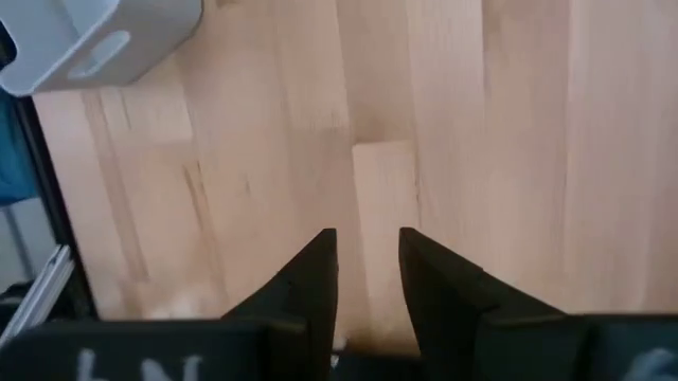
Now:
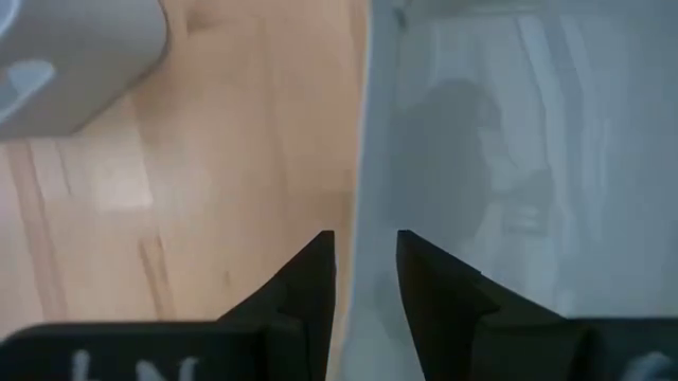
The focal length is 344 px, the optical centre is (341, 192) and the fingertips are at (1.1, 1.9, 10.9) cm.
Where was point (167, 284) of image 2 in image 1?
[205, 196]
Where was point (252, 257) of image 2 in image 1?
[266, 175]
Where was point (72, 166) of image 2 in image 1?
[132, 110]
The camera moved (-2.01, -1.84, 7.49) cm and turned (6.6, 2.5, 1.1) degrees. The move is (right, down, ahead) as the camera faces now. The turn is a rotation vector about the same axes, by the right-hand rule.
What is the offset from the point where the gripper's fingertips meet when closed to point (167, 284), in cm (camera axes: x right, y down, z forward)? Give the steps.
Match in image 1: (205, 196)
Lens distortion: small
With the camera's turn undone = (205, 196) rotated by (-6.6, -2.5, -1.1) degrees = (187, 239)
Disparity in y = 239 − 284 = -45 px
Pixels from centre = 239 − 192 = 47 px
Depth = (focal length × move down − pixels from centre × move ahead) ÷ disparity = (344 × (-1.84) − 47 × 7.49) ÷ (-45) = (-632.96 − 352.03) ÷ (-45) = -984.99 ÷ (-45) = 21.9 cm
Right of the camera = (x − centre x) × depth ÷ focal length = (167 − 341) × 21.9 ÷ 344 = -11.1 cm
Down from the camera = (y − centre y) × depth ÷ focal length = (284 − 192) × 21.9 ÷ 344 = 5.9 cm
Offset = (right, down, depth) − fingertips = (-11.1, 5.9, 21.9) − (1.1, 1.9, 10.9) = (-12.2, 4.0, 11.0) cm
Between the fingers? no
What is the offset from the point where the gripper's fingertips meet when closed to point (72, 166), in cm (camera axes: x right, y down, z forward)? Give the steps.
Match in image 1: (132, 110)
Lens distortion: small
With the camera's turn undone = (132, 110) rotated by (-6.6, -2.5, -1.1) degrees = (114, 153)
Disparity in x = 114 − 72 = 42 px
Pixels from centre = 114 − 341 = -227 px
Depth = (focal length × move right − pixels from centre × move ahead) ÷ disparity = (344 × (-2.01) − (-227) × 7.49) ÷ 42 = (-691.44 − (-1700.23)) ÷ 42 = 1008.79 ÷ 42 = 24.0 cm
Right of the camera ≈ -19.0 cm
Down from the camera ≈ -1.8 cm
Offset = (right, down, depth) − fingertips = (-19.0, -1.8, 24.0) − (1.1, 1.9, 10.9) = (-20.1, -3.7, 13.1) cm
Between the fingers? no
